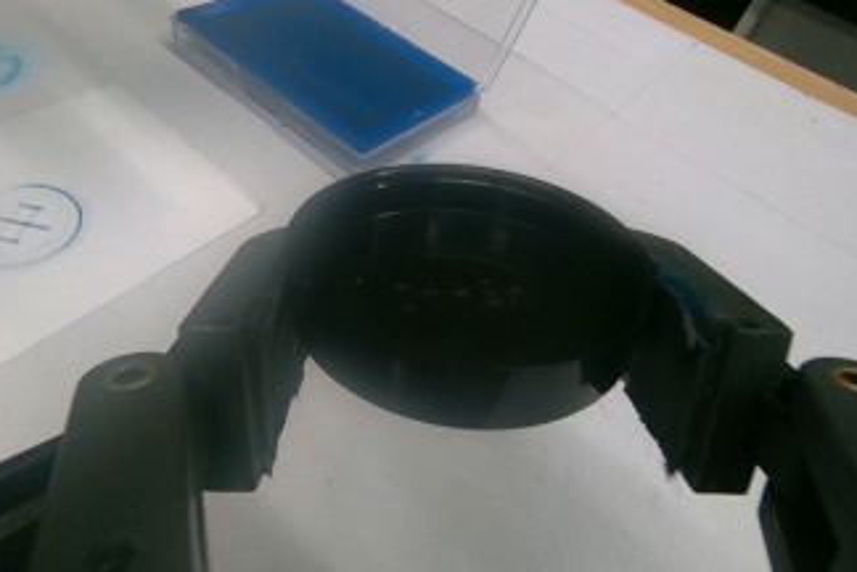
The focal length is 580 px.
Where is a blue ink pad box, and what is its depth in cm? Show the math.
Pixel: (310, 43)
Endpoints: (181, 55), (506, 55)
Span in the image = 506 - 181 = 325 px
Actual span ≈ 16.4 cm
Distance from the camera = focal length * actual span / span in the image = 580 * 16.4 / 325 = 29.3 cm
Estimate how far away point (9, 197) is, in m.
0.211
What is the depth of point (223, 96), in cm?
27.4
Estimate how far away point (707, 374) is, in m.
0.071
